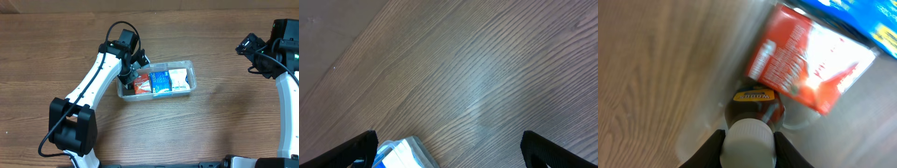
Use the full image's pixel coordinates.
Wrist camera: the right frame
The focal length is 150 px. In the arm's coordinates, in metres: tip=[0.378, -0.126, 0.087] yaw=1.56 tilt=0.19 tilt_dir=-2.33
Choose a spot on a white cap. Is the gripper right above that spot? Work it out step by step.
White cap: pixel (748, 139)
Where the gripper would land: (746, 138)
Gap right in the image: about 0.004 m
Gap up in the image: about 0.013 m
Image right, in the arm's axes = (cos(yaw), sin(yaw)) = (cos(1.56), sin(1.56)) = (0.011, 1.000)
Image up, in the arm's axes = (-sin(yaw), cos(yaw)) = (-1.000, 0.011)
Move = gap right * image right + gap up * image up = 0.004 * (0.011, 1.000) + 0.013 * (-1.000, 0.011) = (-0.013, 0.004) m
Target = tip + move = (0.378, -0.126) + (-0.013, 0.004) = (0.365, -0.122) m
Distance to move = sqrt((-0.013)^2 + 0.004^2) = 0.014 m
Lined up (within 0.02 m)? 0.014 < 0.02, so yes
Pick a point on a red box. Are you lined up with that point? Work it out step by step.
Red box: pixel (808, 65)
Where the gripper would land: (746, 138)
Gap right in the image: about 0.047 m
Gap up in the image: about 0.037 m
Image right, in the arm's axes = (cos(yaw), sin(yaw)) = (cos(1.56), sin(1.56)) = (0.011, 1.000)
Image up, in the arm's axes = (-sin(yaw), cos(yaw)) = (-1.000, 0.011)
Move = gap right * image right + gap up * image up = 0.047 * (0.011, 1.000) + 0.037 * (-1.000, 0.011) = (-0.036, 0.047) m
Target = tip + move = (0.378, -0.126) + (-0.036, 0.047) = (0.342, -0.079) m
Distance to move = sqrt((-0.036)^2 + 0.047^2) = 0.059 m
Lined up (within 0.02 m)? 0.059 >= 0.02, so no
